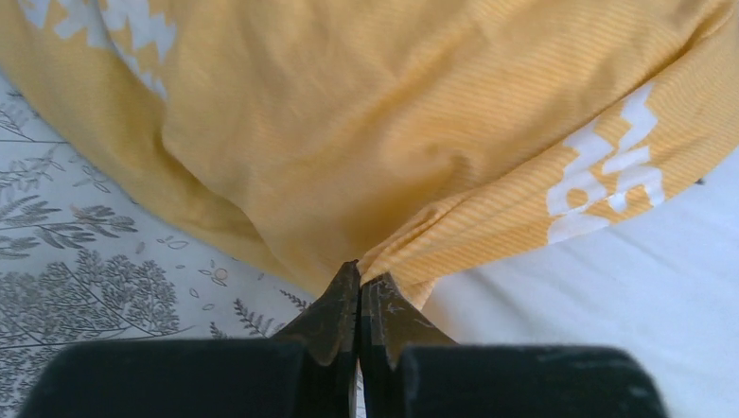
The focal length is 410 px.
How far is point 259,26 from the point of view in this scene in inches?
6.15

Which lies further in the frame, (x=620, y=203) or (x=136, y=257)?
(x=136, y=257)

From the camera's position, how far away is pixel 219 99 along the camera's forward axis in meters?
0.172

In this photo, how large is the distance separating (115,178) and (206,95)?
0.106 m

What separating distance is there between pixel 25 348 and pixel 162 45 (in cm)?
17.2

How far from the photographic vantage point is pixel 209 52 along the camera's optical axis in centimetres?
16.6

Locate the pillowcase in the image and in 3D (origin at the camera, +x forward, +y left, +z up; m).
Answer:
(395, 112), at (0.151, -0.009, 0.036)

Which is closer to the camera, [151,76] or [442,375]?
[442,375]

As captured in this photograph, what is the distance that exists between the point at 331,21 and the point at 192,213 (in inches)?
5.77

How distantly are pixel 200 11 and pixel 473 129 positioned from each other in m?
0.117

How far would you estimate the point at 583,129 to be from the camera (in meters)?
0.150

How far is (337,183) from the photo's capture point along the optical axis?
0.160 metres

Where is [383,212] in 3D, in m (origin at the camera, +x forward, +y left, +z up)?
(0.160, -0.006, -0.001)

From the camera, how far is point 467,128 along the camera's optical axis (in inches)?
6.00

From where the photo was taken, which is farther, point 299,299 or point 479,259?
point 299,299

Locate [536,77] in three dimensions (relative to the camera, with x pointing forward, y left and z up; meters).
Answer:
(0.151, -0.062, 0.049)

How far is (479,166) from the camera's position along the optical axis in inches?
6.11

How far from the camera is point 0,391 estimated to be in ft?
0.655
